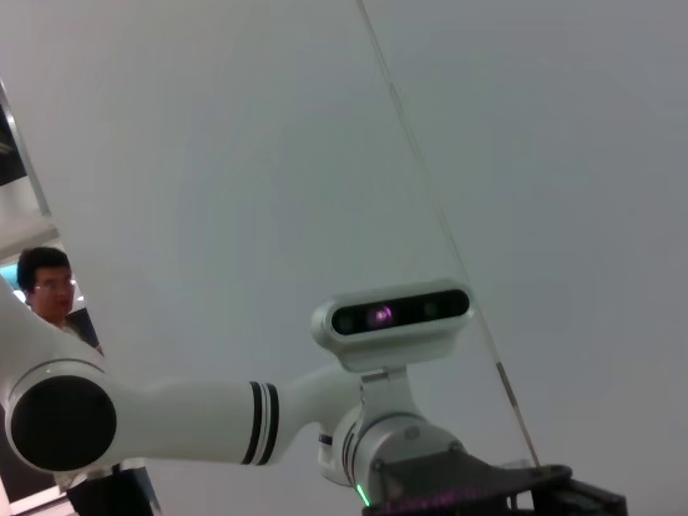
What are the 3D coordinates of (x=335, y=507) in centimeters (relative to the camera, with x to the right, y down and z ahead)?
(-0.9, 26.7, 80.7)

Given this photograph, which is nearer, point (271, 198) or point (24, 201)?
point (271, 198)

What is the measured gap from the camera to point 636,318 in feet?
2.526

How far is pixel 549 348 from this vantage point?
779mm

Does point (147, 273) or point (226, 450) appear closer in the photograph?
point (226, 450)

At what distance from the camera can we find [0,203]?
4.202 meters

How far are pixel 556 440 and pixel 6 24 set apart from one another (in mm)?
750

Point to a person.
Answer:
(49, 289)

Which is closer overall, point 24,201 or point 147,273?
point 147,273

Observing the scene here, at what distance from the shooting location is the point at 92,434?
0.444 meters

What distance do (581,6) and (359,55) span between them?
0.234 meters

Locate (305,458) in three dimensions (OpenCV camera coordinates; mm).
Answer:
(-41, 216, 816)

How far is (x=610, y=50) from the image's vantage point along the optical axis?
780 millimetres

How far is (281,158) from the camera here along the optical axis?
2.679 feet

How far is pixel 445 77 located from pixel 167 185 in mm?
321

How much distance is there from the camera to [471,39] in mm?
797

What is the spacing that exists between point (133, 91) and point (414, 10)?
0.317 meters

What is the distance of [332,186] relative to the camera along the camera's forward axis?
0.809 m
